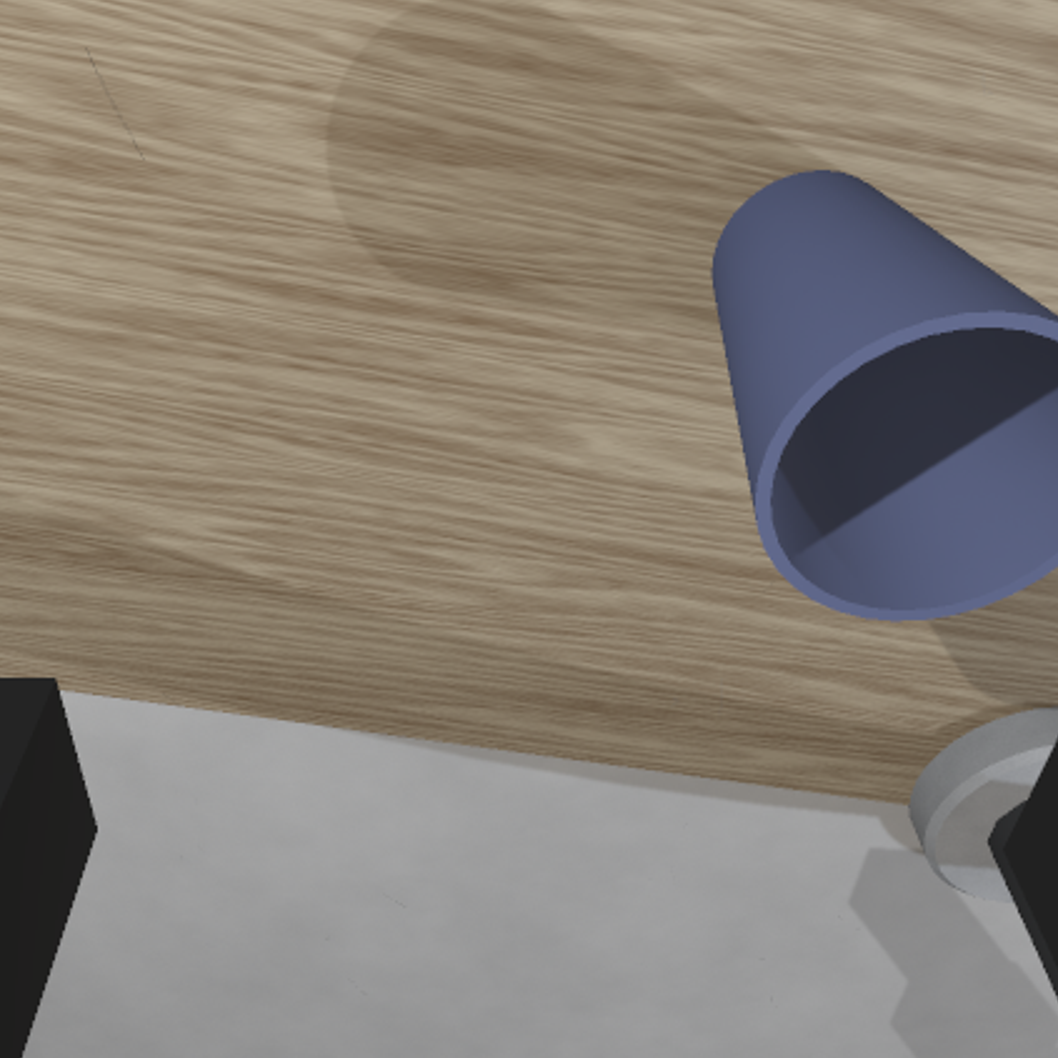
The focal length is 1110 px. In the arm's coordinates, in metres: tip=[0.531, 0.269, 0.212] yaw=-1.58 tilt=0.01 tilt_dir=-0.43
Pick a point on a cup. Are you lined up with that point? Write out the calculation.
Cup: pixel (921, 426)
Going straight down, the gripper lands at: (501, 128)
Error right in the image ≈ 0.102 m
Error up in the image ≈ -0.052 m
Image right, in the arm's axes = (cos(yaw), sin(yaw)) = (cos(-1.58), sin(-1.58)) = (-0.009, -1.000)
Image up, in the arm's axes = (-sin(yaw), cos(yaw)) = (1.000, -0.009)
Move = error right × image right + error up × image up = 0.102 × (-0.009, -1.000) + (-0.052) × (1.000, -0.009) = (-0.053, -0.102) m
New position = tip + move = (0.531, 0.269) + (-0.053, -0.102) = (0.478, 0.167) m
Distance to move = √((-0.053)² + (-0.102)²) = 0.115 m
Lined up (within 0.02 m)? 0.115 ≥ 0.02, so no
